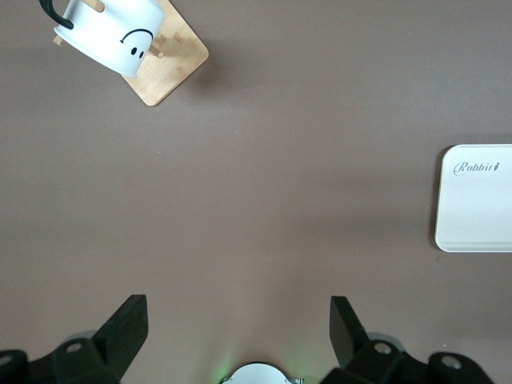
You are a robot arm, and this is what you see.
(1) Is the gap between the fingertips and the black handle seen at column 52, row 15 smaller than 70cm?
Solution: yep
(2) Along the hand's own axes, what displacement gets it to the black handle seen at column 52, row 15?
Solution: 19.6cm to the left / 22.8cm up / 16.3cm forward
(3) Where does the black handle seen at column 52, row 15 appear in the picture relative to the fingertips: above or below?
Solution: above
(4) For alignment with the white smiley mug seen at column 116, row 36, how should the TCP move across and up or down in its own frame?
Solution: 14.3cm to the left / 21.8cm up
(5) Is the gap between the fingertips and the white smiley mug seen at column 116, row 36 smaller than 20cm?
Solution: nope
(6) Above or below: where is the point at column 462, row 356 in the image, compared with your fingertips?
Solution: below
